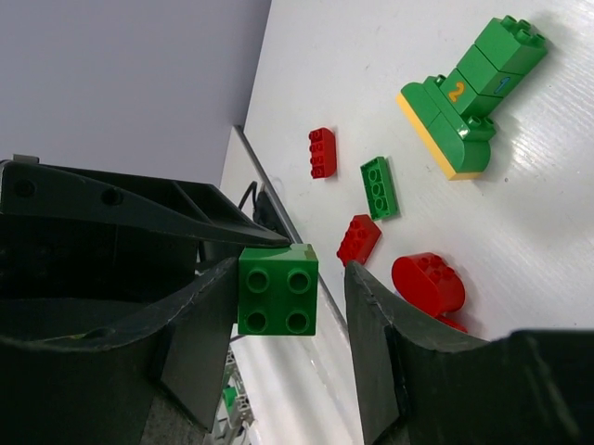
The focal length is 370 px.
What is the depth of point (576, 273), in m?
0.239
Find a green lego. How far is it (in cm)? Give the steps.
Pixel: (514, 50)
Edge pixels: (489, 22), (533, 66)
Apparent size = √((533 - 489)² + (66 - 22)²) = 62 px
Physical size ≈ 4.2 cm
Distance from the camera = focal length · physical size / apparent size = 370 · 4.2 / 62 = 25.1 cm
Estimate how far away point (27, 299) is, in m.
0.159
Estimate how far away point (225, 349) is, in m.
0.124
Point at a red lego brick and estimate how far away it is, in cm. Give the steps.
Pixel: (362, 235)
Edge pixels: (345, 235), (372, 249)
Apparent size = √((372 - 345)² + (249 - 235)²) = 30 px
Physical size ≈ 3.5 cm
Distance from the camera = focal length · physical size / apparent size = 370 · 3.5 / 30 = 43.2 cm
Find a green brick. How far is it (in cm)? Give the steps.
Pixel: (378, 184)
Edge pixels: (372, 159), (385, 217)
Apparent size = √((385 - 372)² + (217 - 159)²) = 59 px
Physical size ≈ 6.4 cm
Distance from the camera = focal length · physical size / apparent size = 370 · 6.4 / 59 = 40.1 cm
